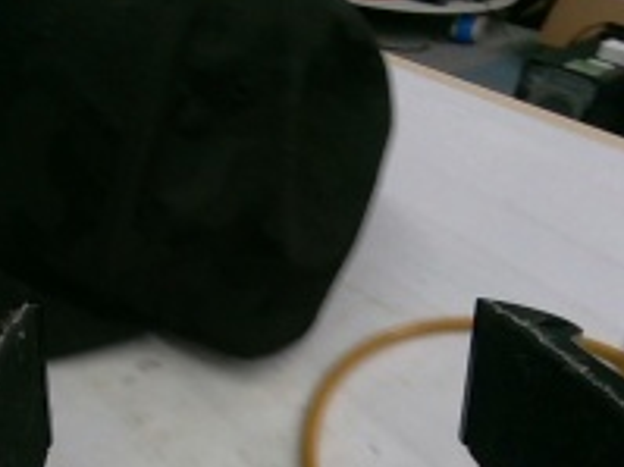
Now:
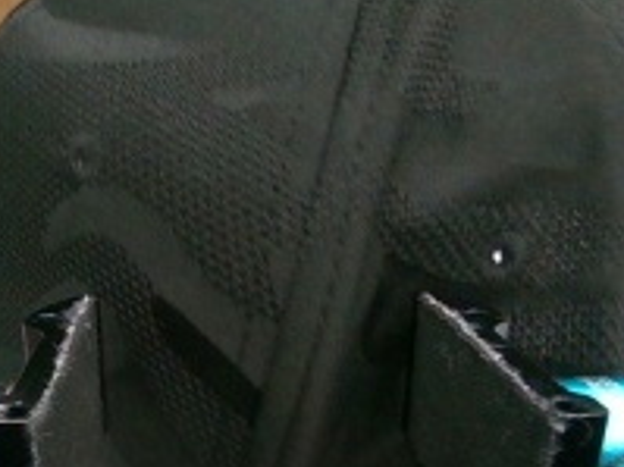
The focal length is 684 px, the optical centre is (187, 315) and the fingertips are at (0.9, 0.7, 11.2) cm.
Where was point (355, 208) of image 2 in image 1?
[167, 54]
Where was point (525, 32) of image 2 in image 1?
out of view
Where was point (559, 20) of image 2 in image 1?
out of view
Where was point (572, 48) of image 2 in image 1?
[277, 0]
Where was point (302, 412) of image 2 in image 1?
[137, 150]
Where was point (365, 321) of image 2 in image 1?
[171, 110]
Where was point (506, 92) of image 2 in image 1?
[246, 15]
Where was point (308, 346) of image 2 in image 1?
[142, 120]
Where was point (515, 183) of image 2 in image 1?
[246, 56]
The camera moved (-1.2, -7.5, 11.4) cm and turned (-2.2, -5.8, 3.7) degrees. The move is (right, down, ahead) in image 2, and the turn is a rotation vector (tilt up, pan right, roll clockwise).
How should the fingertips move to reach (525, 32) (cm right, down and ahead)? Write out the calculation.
Match in image 1: out of view, so can't triangulate
Depth by eye: about 11.6 cm
Right of the camera = (x - centre x) * depth / focal length = (525 - 187) * 11.6 / 684 = 5.7 cm
Down from the camera = (y - centre y) * depth / focal length = (32 - 315) * 11.6 / 684 = -4.8 cm
From the fingertips = (right, down, depth) - fingertips = (5.7, -4.8, 11.6) - (0.9, 0.7, 11.2) = (4.8, -5.5, 0.4) cm
Between the fingers? no
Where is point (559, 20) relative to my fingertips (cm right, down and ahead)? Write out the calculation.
Match in image 1: out of view, so can't triangulate
Depth by eye: about 11.6 cm
Right of the camera = (x - centre x) * depth / focal length = (559 - 187) * 11.6 / 684 = 6.3 cm
Down from the camera = (y - centre y) * depth / focal length = (20 - 315) * 11.6 / 684 = -5.0 cm
From the fingertips = (right, down, depth) - fingertips = (6.3, -5.0, 11.6) - (0.9, 0.7, 11.2) = (5.4, -5.7, 0.4) cm
Between the fingers? no
